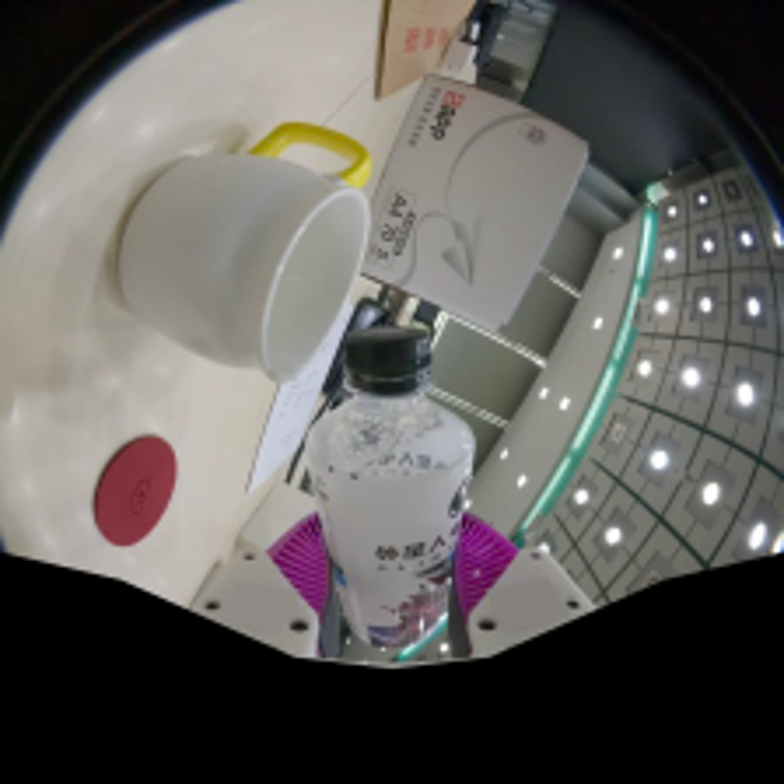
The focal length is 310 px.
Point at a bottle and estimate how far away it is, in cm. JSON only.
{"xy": [390, 470], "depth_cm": 8.1}
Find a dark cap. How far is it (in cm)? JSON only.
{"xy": [383, 362], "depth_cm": 8.6}
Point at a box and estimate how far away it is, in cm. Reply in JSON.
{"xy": [474, 190], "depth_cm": 29.8}
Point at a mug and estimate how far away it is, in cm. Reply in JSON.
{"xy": [250, 260], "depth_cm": 7.2}
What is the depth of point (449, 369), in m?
5.185
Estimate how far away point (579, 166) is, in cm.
23.4
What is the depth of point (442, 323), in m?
4.939
